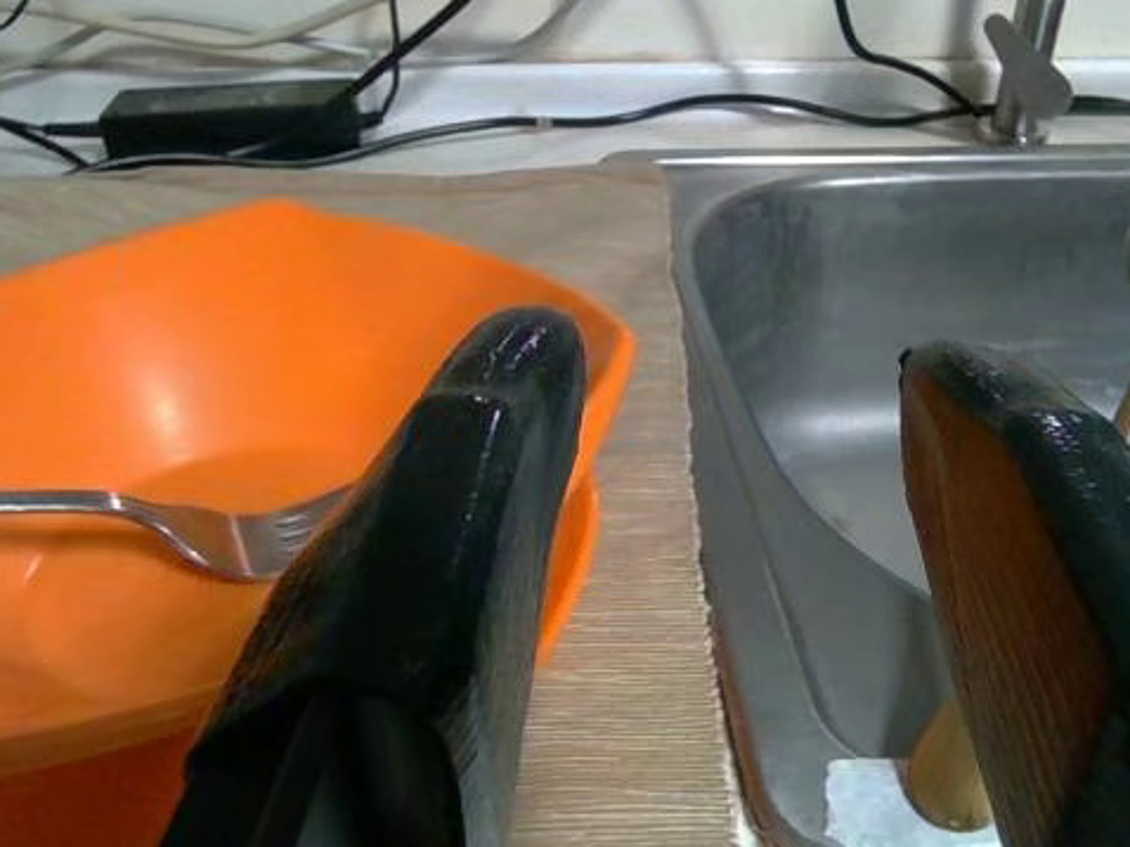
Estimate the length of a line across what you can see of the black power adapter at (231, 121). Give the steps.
True size ≈ 13.6 cm
Edge pixels: (100, 129), (360, 115)
Size in the image = √((360 - 100)² + (129 - 115)²) = 260 px
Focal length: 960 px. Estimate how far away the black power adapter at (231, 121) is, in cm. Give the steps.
Distance = focal length · true size / size in the image = 960 · 13.6 / 260 = 50.2 cm
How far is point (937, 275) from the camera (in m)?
0.586
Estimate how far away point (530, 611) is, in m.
0.079
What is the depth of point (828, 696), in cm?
21.5
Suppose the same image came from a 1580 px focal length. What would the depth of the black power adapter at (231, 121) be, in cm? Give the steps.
Distance = focal length · true size / size in the image = 1580 · 13.6 / 260 = 82.6 cm
